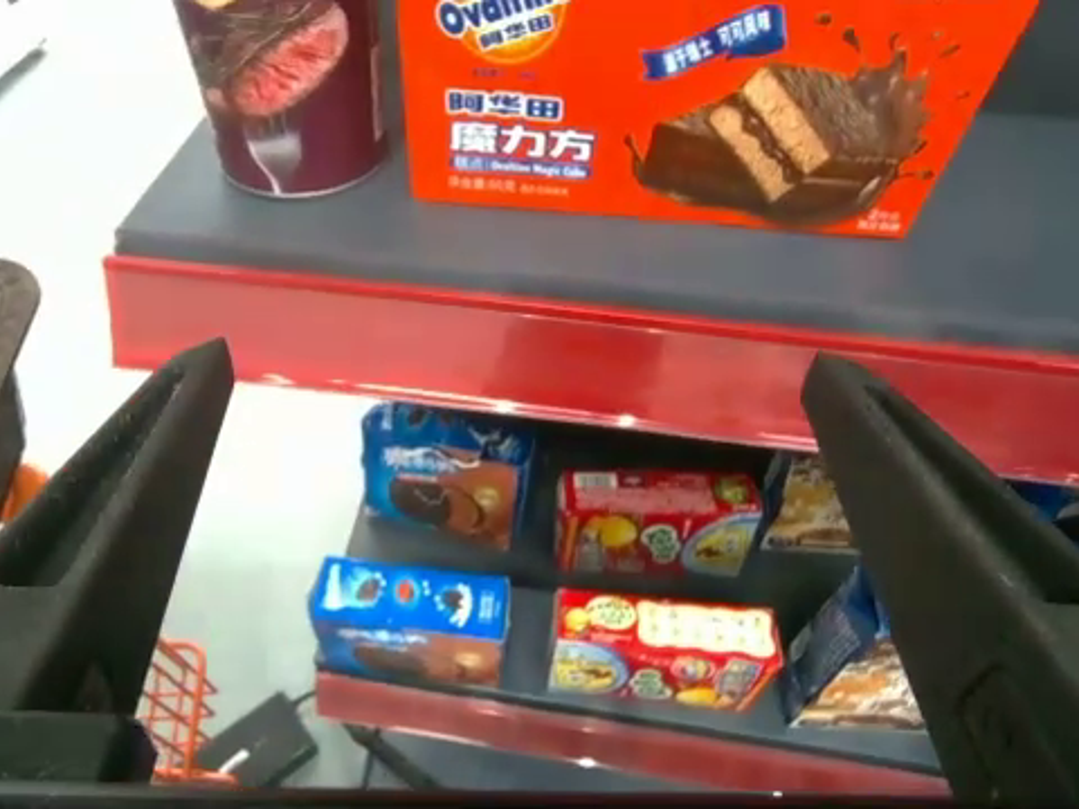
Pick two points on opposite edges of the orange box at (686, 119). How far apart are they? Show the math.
Actual size ≈ 17.1 cm
Endpoints: (403, 119), (972, 119)
Apparent size = 972 - 403 = 569 px
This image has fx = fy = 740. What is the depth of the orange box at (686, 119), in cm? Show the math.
Distance = focal length · actual size / apparent size = 740 · 17.1 / 569 = 22.2 cm
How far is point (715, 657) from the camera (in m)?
0.473
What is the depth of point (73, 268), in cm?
155.3
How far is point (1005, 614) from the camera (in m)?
0.078
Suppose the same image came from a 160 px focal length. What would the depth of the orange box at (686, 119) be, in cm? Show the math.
Distance = focal length · actual size / apparent size = 160 · 17.1 / 569 = 4.8 cm
